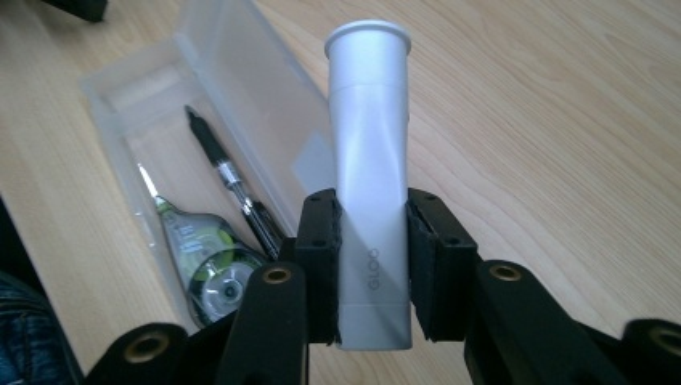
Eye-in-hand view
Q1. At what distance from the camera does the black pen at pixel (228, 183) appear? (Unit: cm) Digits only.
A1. 21.8

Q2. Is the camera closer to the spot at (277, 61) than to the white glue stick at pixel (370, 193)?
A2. No.

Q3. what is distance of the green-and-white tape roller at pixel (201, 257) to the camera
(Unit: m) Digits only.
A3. 0.192

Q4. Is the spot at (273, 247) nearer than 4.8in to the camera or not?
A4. No.

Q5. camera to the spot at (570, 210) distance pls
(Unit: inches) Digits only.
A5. 8.5

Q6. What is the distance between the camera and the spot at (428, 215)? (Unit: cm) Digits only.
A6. 8.4

